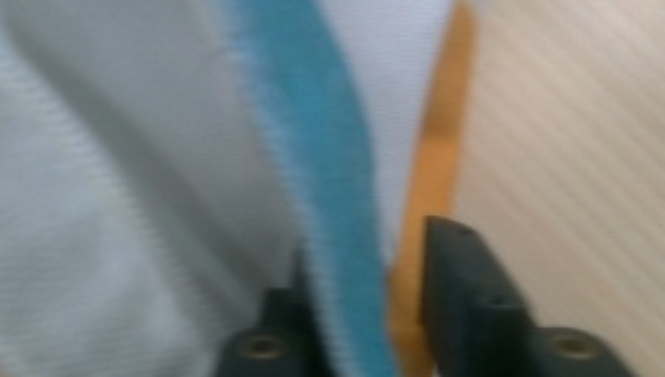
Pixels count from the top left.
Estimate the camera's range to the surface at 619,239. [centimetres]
That's 15.3 cm.
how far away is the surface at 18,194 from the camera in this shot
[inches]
The depth is 4.1 in.
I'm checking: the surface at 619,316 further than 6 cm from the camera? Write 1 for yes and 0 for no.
1
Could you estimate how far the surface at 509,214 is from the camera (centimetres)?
It's roughly 14.8 cm from the lens.
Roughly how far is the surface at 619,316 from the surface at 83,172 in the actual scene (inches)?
roughly 5.4 in
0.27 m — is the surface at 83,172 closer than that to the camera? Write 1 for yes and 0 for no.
1
